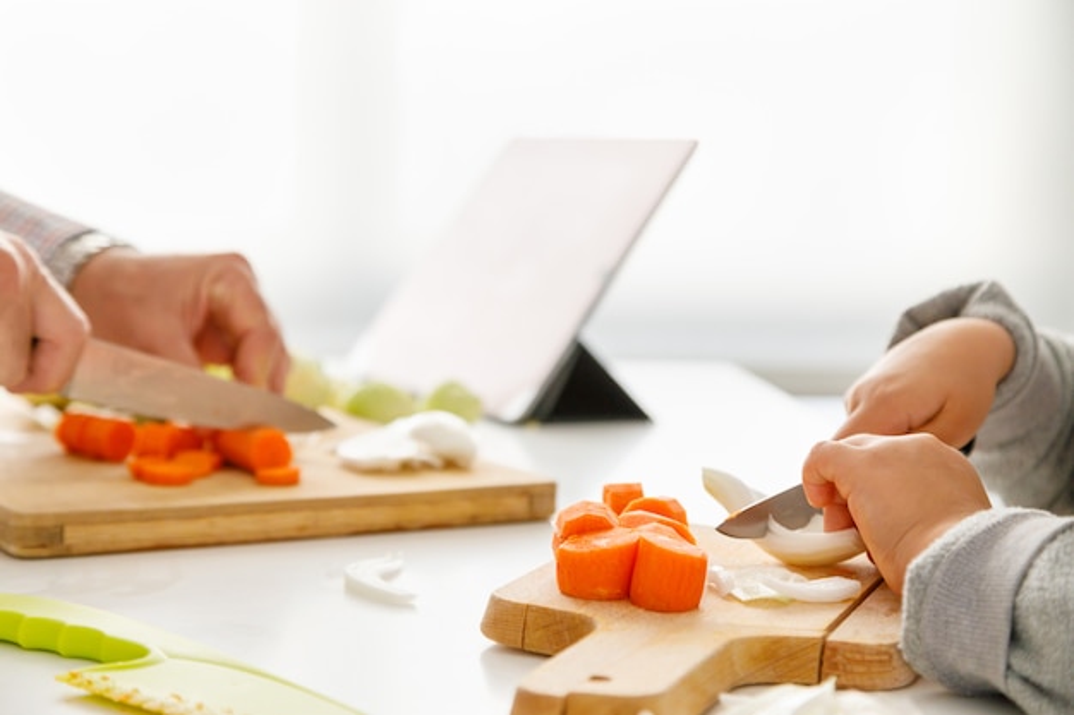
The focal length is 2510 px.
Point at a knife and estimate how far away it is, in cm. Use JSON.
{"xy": [179, 393], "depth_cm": 145.1}
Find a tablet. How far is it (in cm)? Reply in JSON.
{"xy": [524, 280], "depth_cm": 179.6}
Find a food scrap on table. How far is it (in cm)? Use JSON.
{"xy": [378, 578], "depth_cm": 126.8}
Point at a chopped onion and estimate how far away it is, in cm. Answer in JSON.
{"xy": [781, 535], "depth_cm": 124.4}
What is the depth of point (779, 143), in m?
2.315
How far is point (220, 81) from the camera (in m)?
2.180
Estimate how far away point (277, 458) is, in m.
1.419
